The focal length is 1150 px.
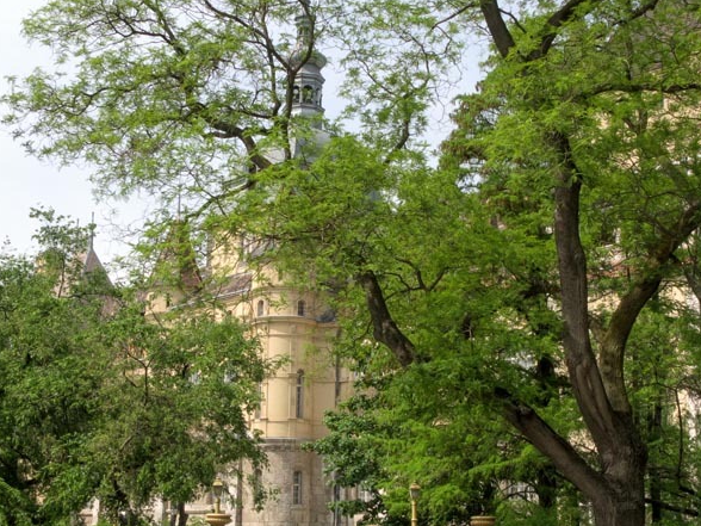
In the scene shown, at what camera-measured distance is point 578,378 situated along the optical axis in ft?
60.5

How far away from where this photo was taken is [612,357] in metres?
19.1

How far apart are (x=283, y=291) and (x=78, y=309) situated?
12.8 meters

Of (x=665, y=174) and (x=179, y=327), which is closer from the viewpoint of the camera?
(x=665, y=174)

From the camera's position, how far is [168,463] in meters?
29.0

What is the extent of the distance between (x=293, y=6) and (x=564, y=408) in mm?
9249

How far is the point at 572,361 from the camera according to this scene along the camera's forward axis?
60.7 ft

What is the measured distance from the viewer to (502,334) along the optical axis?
66.2 ft

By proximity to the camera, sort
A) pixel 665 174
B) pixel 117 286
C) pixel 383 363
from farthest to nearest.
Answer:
pixel 117 286 → pixel 383 363 → pixel 665 174

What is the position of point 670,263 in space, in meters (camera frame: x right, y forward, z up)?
(5.71, 20.22, 0.00)

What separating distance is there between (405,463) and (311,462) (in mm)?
40910

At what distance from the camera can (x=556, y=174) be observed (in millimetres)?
17505

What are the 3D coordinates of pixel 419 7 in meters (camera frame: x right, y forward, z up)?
(1.22, 20.38, 4.51)

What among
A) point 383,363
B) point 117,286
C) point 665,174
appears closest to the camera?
point 665,174

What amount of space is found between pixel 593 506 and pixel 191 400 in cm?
1391

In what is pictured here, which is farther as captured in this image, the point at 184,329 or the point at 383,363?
the point at 184,329

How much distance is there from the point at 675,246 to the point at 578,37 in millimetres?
3825

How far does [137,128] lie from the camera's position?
19.9m

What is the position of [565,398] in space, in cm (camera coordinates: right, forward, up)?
(431, 2274, -272)

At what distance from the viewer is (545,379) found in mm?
23965

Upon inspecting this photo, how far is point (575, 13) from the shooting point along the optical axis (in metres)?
18.0

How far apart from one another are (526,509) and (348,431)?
854 inches
